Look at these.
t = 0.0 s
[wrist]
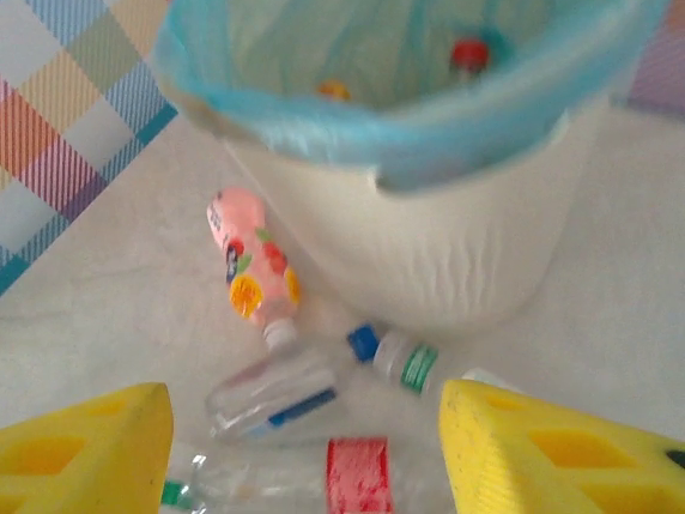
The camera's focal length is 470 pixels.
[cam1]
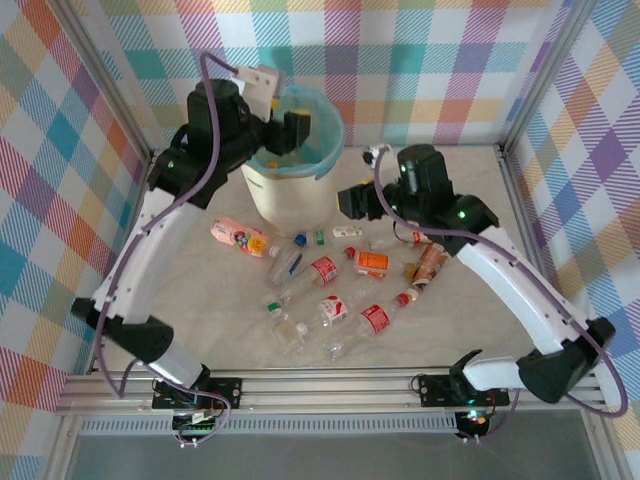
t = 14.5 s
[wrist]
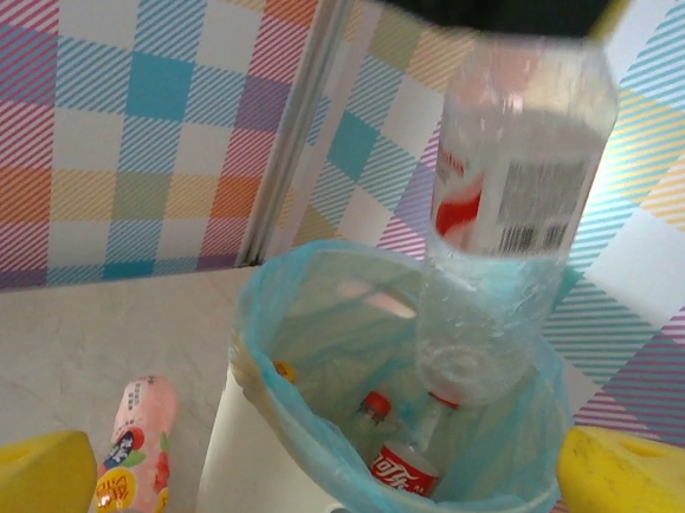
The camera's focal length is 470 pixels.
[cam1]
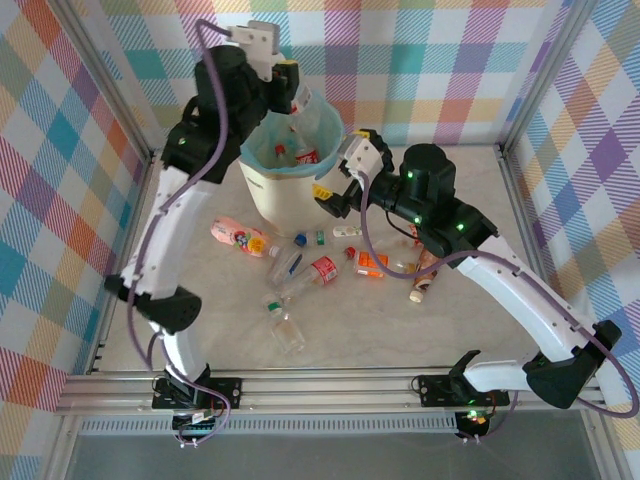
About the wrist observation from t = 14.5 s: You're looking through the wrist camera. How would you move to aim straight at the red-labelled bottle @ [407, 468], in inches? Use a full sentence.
Aiming the tool tip at the red-labelled bottle @ [407, 468] without moving forward requires 3 in to the right and 11 in down.

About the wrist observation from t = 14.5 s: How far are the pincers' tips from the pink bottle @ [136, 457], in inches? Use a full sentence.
Measured at the fingertips, my distance to the pink bottle @ [136, 457] is 17 in.

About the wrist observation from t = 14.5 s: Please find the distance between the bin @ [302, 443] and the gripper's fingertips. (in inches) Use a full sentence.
The gap from the gripper tips to the bin @ [302, 443] is around 7 in.

